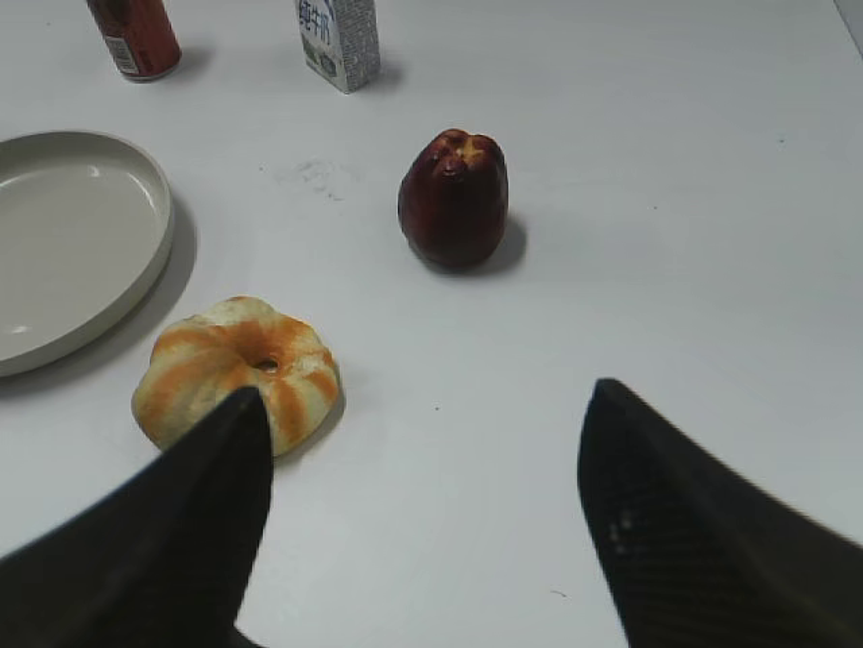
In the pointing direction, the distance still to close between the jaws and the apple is 0.276m.
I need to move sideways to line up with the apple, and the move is 0.020m right.
